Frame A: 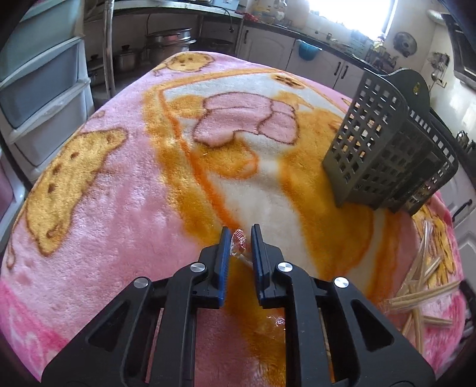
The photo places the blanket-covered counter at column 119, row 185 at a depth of 13.2 centimetres.
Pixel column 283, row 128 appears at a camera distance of 22.9 centimetres.
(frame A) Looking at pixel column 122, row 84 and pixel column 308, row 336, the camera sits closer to pixel column 308, row 336.
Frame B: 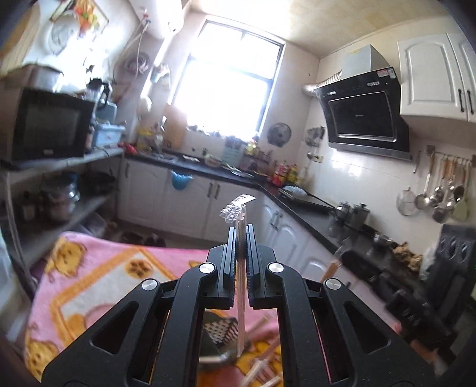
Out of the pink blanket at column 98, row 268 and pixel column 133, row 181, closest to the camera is the pink blanket at column 98, row 268.
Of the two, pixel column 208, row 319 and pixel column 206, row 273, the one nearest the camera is pixel column 206, row 273.
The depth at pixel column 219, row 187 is 157.8 centimetres.
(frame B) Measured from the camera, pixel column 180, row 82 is 184.4 centimetres away.
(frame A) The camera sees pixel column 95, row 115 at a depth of 18.6 centimetres.
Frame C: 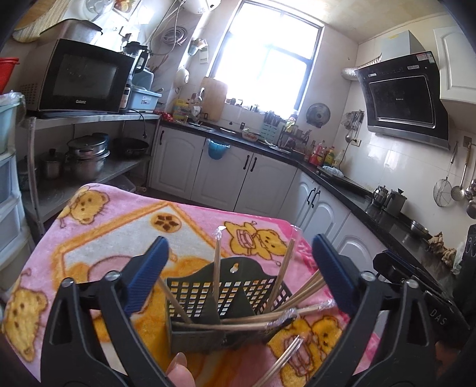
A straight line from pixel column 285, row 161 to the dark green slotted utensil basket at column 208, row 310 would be 144.5 centimetres long.
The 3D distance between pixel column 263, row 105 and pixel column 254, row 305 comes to 206.1 centimetres.
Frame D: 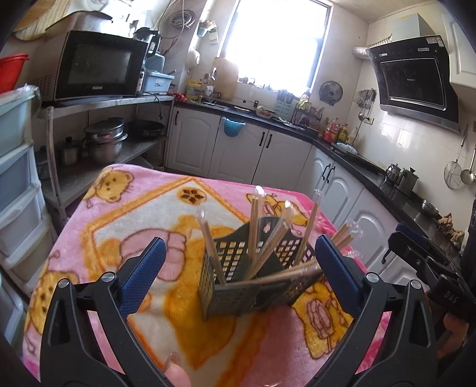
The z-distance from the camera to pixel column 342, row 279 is 7.3 centimetres.
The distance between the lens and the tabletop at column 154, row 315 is 21.4 centimetres.
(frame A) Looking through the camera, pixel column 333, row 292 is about 6.0 centimetres away.
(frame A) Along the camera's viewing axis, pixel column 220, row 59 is 41.4 centimetres out.
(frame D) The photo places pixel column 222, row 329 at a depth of 22.8 centimetres.
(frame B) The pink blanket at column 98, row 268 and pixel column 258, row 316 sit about 50.0 centimetres from each other.
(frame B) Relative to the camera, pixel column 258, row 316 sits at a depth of 44.1 centimetres.
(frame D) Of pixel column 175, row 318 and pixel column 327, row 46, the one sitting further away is pixel column 327, row 46.
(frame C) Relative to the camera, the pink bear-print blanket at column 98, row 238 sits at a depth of 32.7 centimetres.
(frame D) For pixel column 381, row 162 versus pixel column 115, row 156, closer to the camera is pixel column 115, row 156.
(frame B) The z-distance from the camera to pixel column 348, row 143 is 129.3 centimetres.
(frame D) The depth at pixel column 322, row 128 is 176.8 centimetres.
